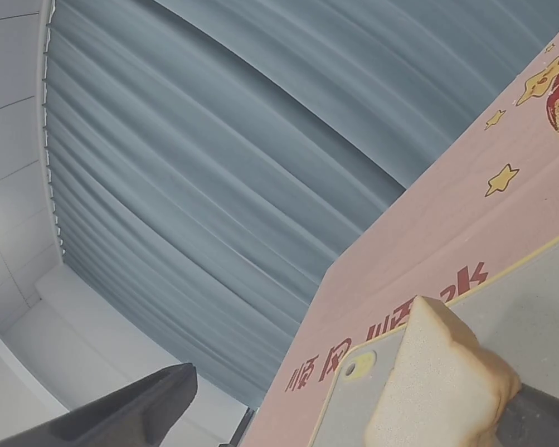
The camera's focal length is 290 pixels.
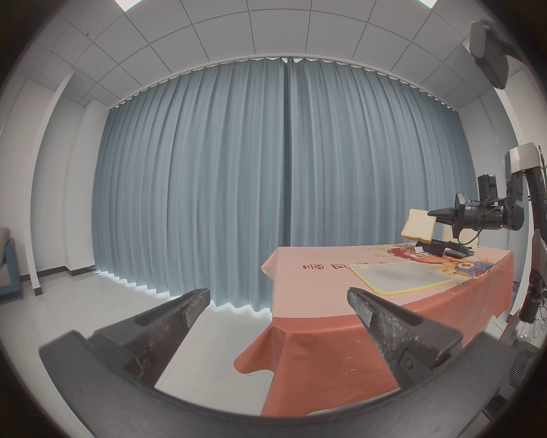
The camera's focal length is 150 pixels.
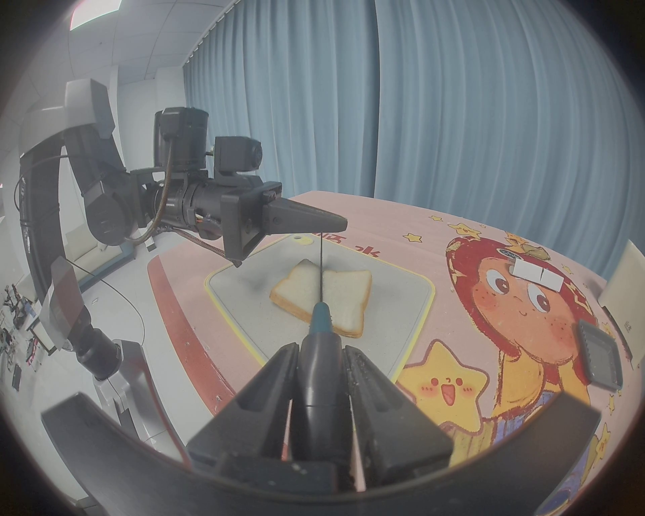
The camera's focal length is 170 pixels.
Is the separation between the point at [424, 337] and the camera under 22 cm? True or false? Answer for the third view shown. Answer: true
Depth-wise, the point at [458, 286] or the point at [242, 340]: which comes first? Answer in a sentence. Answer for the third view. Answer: Pretty sure it's the point at [242, 340].
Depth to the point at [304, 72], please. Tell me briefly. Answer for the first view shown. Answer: 91.3 cm from the camera.
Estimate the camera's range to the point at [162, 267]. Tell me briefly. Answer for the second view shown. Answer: Roughly 131.1 cm.
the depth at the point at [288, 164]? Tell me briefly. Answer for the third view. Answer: 130.0 cm or so.
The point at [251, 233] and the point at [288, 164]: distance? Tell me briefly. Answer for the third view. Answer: Approximately 140.0 cm.
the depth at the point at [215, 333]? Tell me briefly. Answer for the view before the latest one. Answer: 94.8 cm or so.
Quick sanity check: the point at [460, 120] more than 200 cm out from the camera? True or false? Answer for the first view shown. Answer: false
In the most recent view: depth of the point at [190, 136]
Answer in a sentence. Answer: It's roughly 11.5 cm from the lens.
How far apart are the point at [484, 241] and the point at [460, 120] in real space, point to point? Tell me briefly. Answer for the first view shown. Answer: Approximately 79.8 cm.
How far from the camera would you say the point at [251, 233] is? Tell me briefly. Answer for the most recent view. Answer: Close to 13.1 cm.
